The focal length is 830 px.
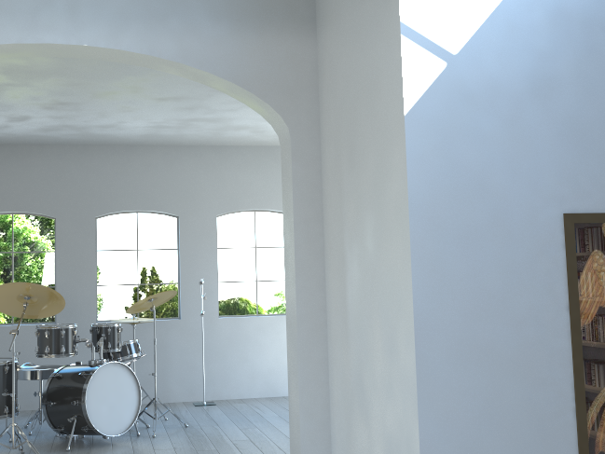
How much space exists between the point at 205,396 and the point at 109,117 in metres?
3.46

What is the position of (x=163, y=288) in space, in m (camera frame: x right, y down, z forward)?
(-1.60, 0.71, 9.50)

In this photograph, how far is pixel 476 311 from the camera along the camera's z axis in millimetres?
3343

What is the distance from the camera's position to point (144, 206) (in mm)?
9409

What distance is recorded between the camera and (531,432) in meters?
3.36

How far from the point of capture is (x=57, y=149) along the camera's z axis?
921 centimetres

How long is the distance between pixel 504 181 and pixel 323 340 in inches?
59.8

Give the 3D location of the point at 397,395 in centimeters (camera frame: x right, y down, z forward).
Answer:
(39, 70, 347)

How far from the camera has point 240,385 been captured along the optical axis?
9.53 m

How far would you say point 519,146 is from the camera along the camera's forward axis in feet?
11.3

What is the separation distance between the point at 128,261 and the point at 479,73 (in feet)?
21.9

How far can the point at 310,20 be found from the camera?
4.61 m

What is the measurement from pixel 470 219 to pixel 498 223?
121 millimetres

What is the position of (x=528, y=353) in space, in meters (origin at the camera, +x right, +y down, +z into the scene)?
(0.90, 0.51, 3.38)

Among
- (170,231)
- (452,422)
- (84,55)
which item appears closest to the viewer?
(452,422)

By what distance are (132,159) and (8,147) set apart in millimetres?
1382

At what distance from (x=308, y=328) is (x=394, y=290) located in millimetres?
1096

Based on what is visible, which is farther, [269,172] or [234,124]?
[269,172]

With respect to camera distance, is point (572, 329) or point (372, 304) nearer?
point (572, 329)

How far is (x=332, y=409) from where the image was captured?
4432 millimetres

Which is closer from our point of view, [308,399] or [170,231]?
[308,399]

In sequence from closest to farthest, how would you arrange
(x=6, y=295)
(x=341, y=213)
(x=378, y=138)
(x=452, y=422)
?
(x=452, y=422) < (x=378, y=138) < (x=341, y=213) < (x=6, y=295)

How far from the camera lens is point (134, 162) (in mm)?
9416
